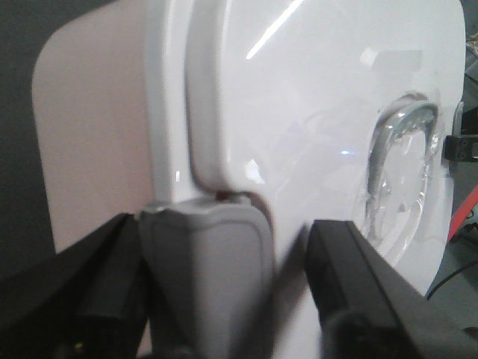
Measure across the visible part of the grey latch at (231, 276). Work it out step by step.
Real size ~ 3.2 cm
Edges: (159, 287), (274, 270)
Size in pixels = sqrt((274 - 159)**2 + (287 - 270)**2) = 116 px
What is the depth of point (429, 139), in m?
0.205
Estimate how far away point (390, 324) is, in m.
0.065
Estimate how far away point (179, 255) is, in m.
0.083
